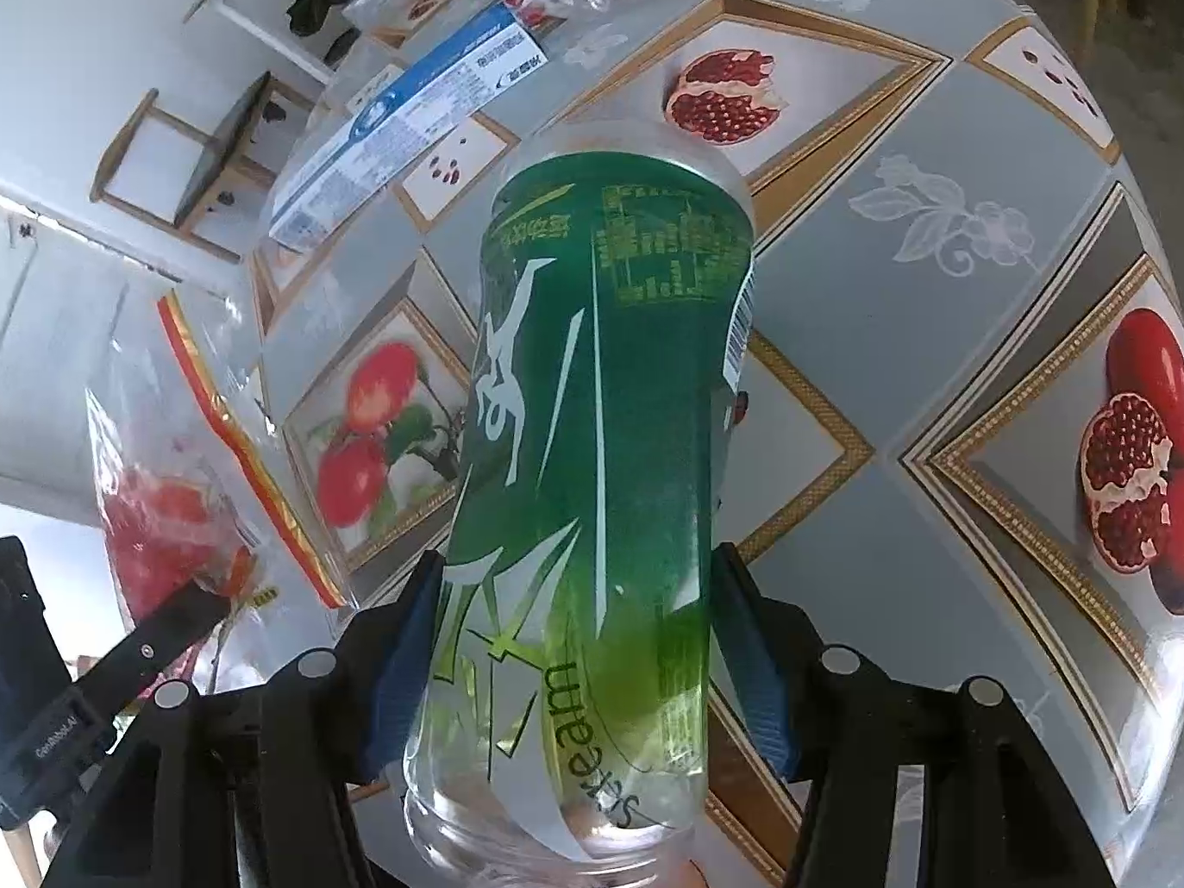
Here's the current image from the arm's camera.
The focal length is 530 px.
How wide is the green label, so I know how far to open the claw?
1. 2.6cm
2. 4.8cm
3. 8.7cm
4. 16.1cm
2
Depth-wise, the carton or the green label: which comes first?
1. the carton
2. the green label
2
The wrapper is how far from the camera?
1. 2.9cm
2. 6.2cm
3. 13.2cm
3
